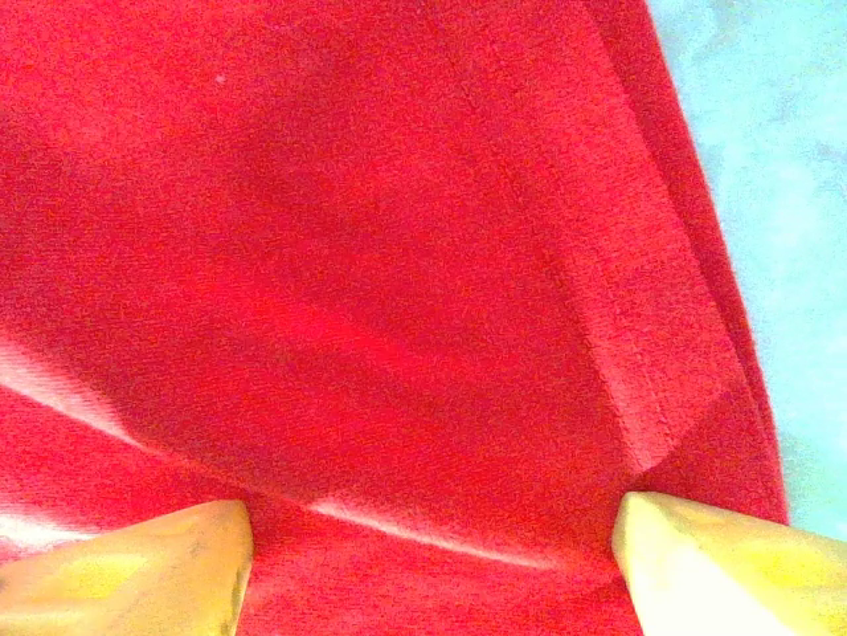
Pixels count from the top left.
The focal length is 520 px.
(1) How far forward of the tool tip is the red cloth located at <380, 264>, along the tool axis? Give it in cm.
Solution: 0.6cm
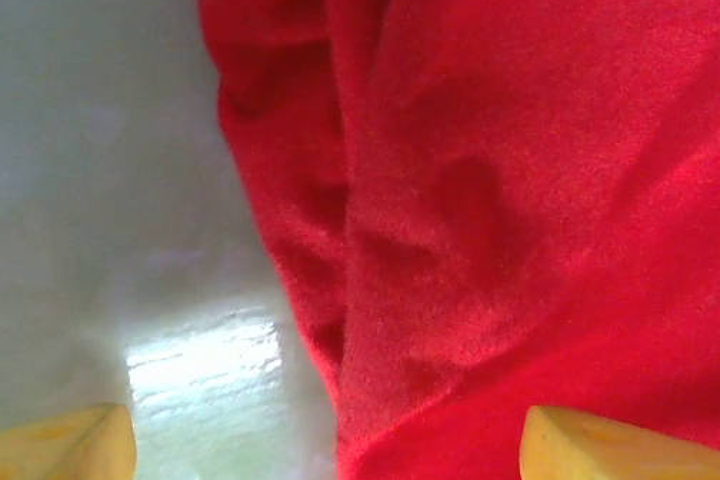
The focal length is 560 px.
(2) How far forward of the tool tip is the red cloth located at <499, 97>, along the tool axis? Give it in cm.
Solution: 0.8cm
